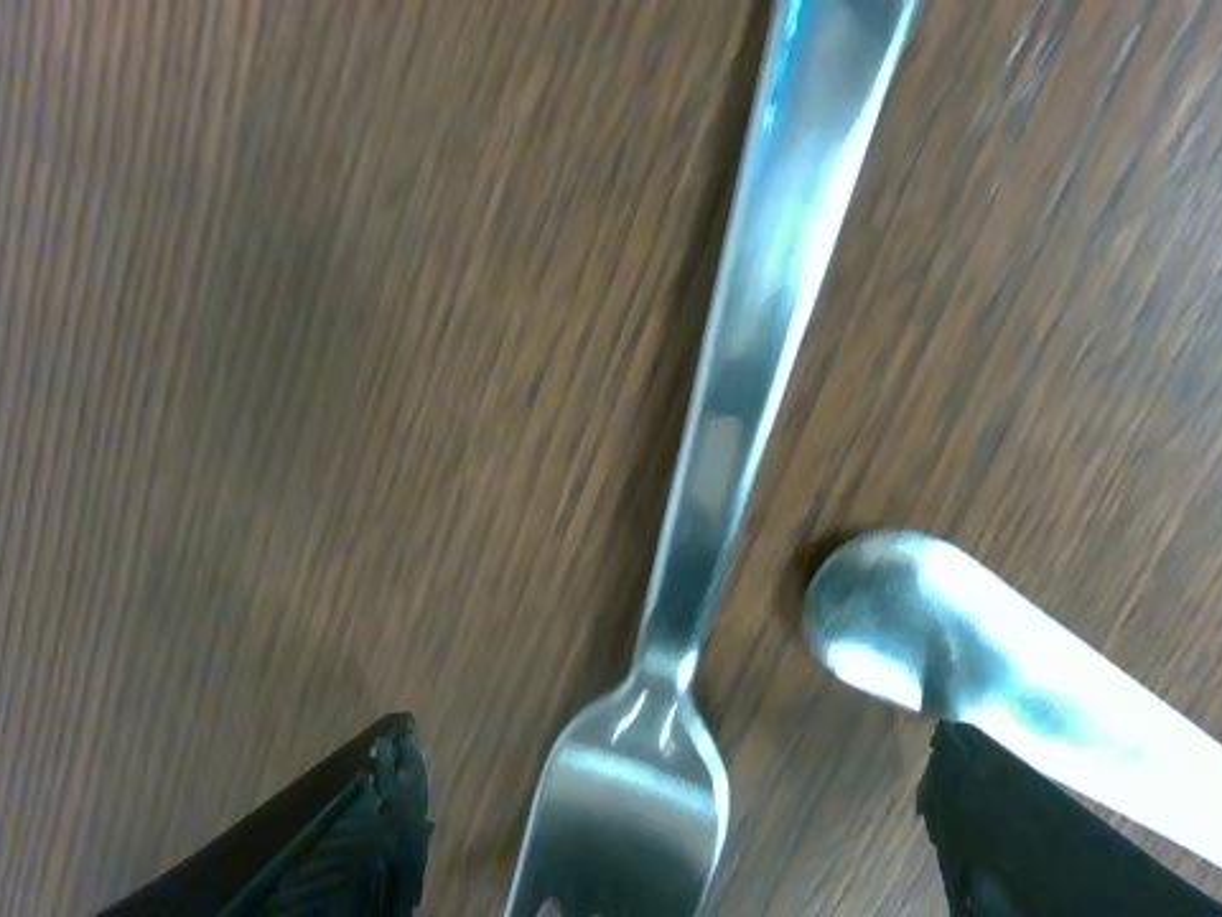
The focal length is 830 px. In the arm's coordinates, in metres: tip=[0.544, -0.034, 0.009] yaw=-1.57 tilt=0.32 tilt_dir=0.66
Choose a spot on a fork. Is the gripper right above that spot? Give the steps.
Fork: pixel (632, 801)
Spot straight below the gripper: (689, 711)
Error right in the image ≈ -0.008 m
Error up in the image ≈ -0.013 m
Image right, in the arm's axes = (cos(yaw), sin(yaw)) = (cos(-1.57), sin(-1.57)) = (0.001, -1.000)
Image up, in the arm's axes = (-sin(yaw), cos(yaw)) = (1.000, 0.001)
Move = error right × image right + error up × image up = -0.008 × (0.001, -1.000) + (-0.013) × (1.000, 0.001) = (-0.013, 0.008) m
New position = tip + move = (0.544, -0.034) + (-0.013, 0.008) = (0.531, -0.026) m
Length of the move = √((-0.013)² + 0.008²) = 0.015 m
Lined up (within 0.02 m)? 0.015 < 0.02, so yes
